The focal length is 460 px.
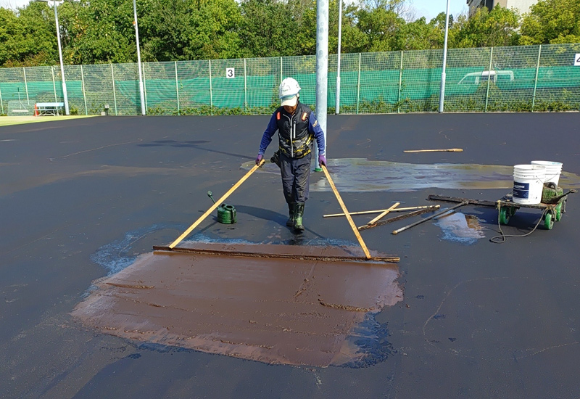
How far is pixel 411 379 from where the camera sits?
280 cm

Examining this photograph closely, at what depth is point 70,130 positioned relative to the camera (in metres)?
18.1

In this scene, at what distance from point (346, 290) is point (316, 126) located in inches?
91.7

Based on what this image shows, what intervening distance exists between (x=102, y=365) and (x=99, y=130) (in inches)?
653

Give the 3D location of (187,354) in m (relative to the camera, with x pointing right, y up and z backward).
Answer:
(-0.69, -1.05, -3.10)

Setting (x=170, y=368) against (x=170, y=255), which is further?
(x=170, y=255)

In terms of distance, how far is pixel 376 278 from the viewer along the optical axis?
14.0 ft

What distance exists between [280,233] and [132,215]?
231 centimetres

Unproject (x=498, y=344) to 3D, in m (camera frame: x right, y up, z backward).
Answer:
(1.43, -1.00, -3.14)

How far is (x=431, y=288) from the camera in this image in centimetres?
403

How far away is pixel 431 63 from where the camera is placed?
22.7 meters

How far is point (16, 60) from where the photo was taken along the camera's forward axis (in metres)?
39.3

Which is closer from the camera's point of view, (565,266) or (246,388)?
(246,388)

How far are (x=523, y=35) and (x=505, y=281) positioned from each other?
28.7 m

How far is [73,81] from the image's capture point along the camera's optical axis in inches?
1096

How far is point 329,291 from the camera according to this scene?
158 inches

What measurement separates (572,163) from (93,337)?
9665 millimetres

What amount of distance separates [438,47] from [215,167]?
2747cm

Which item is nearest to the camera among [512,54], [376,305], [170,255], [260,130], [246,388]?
[246,388]

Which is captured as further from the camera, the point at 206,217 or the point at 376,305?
the point at 206,217

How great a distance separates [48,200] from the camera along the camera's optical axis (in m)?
7.39

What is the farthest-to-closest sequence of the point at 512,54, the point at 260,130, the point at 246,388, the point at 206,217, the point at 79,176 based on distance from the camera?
1. the point at 512,54
2. the point at 260,130
3. the point at 79,176
4. the point at 206,217
5. the point at 246,388

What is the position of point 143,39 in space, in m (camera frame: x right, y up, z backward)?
(-10.60, 11.55, -33.09)
